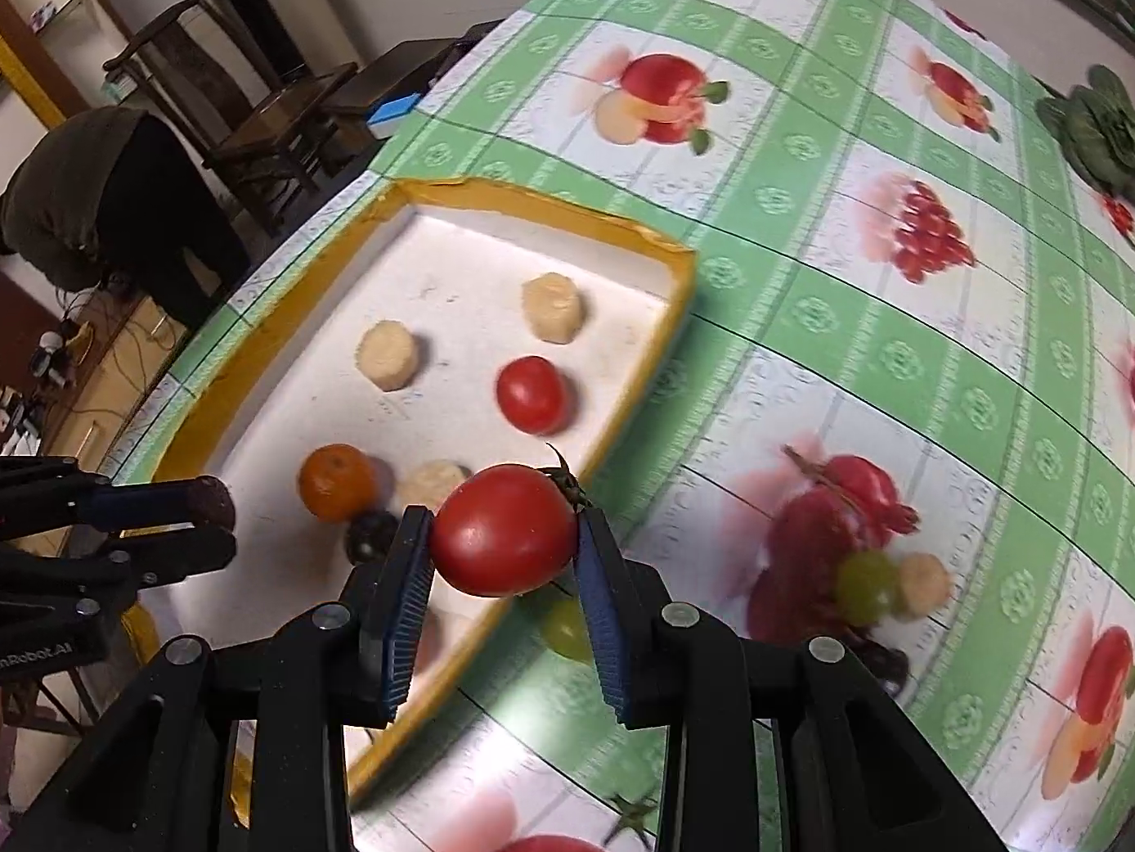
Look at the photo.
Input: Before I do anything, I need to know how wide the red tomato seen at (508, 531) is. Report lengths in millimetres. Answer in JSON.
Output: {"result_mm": 33}
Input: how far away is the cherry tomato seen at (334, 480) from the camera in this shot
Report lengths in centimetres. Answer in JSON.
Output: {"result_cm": 20.0}
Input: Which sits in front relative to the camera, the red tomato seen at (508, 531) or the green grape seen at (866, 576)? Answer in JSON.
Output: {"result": "red tomato"}
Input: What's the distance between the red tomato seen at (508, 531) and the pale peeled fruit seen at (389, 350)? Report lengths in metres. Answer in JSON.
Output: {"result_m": 0.152}
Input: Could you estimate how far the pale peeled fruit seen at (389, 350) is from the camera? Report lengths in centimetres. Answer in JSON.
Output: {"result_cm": 23.7}
